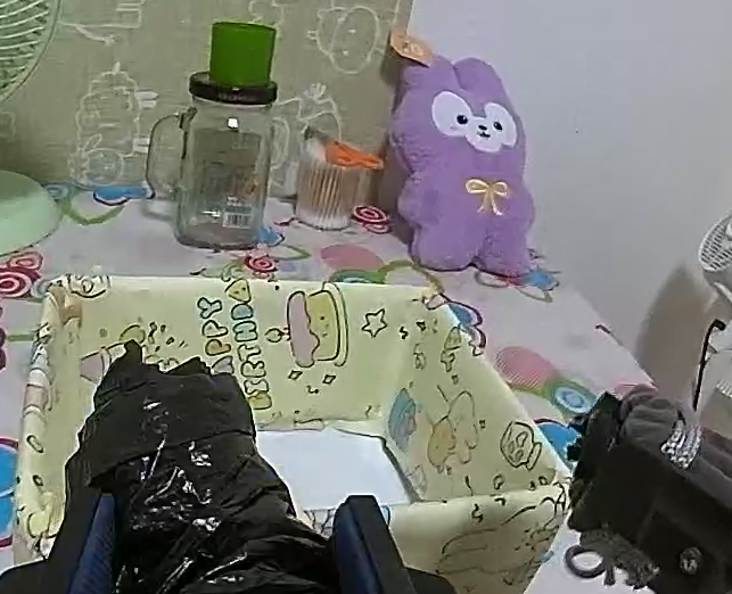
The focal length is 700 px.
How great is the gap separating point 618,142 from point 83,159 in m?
0.612

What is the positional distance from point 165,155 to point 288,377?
15.13 inches

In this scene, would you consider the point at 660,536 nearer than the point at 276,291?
Yes

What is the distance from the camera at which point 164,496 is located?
10.5 centimetres

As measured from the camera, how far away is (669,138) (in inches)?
32.35

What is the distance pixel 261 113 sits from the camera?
0.545 m

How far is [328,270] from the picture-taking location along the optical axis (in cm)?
58.8

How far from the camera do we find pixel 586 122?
2.565 ft

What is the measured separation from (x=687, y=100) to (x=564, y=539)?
25.94 inches

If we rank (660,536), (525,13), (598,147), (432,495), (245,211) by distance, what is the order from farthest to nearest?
(598,147) > (525,13) > (245,211) > (432,495) > (660,536)

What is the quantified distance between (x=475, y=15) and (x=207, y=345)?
1.683 feet

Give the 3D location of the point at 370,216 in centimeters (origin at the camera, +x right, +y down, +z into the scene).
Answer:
(0.6, -8.2, 72.1)

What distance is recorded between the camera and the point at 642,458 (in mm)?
139

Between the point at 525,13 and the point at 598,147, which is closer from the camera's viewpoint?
the point at 525,13

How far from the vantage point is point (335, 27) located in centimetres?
65.7

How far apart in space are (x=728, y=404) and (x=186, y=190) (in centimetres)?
69.9

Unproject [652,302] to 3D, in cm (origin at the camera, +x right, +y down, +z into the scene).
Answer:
(41.3, 0.4, 94.4)

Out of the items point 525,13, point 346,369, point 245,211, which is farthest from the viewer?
point 525,13

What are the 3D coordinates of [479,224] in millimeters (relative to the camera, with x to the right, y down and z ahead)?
(104, -65, 626)

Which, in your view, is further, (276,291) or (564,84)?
(564,84)

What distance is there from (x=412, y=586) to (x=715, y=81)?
0.905m

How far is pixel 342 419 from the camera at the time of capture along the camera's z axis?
1.240ft

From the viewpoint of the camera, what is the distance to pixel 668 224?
0.887 meters
